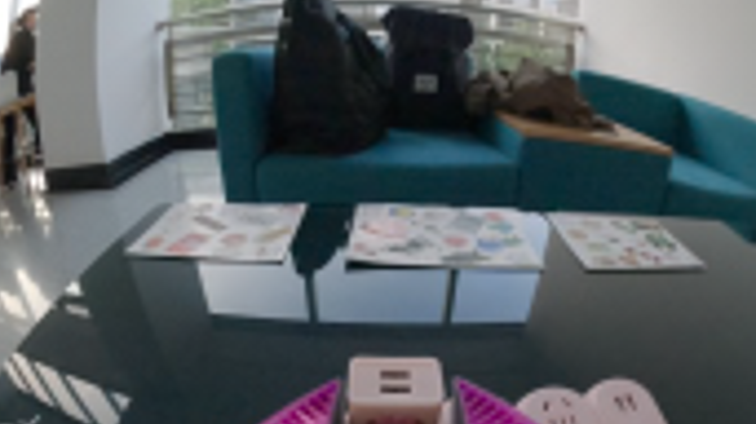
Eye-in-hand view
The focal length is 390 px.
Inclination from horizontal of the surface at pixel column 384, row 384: 3 degrees
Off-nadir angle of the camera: 67 degrees
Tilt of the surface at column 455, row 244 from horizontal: 0 degrees
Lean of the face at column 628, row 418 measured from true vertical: 87 degrees
